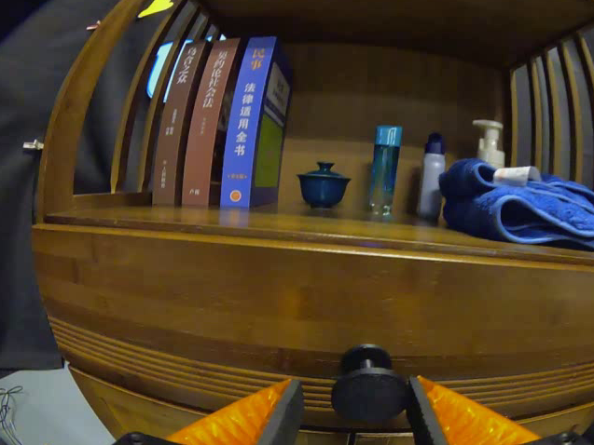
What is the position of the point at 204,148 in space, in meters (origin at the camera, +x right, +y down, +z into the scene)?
(-0.118, -0.107, 0.362)

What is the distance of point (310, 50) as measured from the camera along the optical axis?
49.3cm

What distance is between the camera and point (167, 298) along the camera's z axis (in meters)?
0.169

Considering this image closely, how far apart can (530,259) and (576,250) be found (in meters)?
0.078

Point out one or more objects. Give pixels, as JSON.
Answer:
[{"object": "tabletop", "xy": [278, 224]}]

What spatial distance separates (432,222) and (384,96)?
0.993 feet

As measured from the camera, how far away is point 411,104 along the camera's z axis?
0.473m

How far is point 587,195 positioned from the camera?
192 mm

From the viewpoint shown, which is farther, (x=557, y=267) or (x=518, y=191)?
(x=518, y=191)

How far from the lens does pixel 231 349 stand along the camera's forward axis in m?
0.167

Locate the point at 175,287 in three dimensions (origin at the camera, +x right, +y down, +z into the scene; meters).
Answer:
(-0.073, 0.041, 0.167)

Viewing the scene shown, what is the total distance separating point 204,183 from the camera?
14.45 inches

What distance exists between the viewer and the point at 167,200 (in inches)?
14.30

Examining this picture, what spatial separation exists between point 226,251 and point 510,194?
7.88 inches

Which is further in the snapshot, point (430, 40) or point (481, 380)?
point (430, 40)

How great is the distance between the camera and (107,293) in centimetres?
17.8

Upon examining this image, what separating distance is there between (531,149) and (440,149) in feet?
0.524

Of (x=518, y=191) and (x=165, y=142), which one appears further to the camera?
(x=165, y=142)
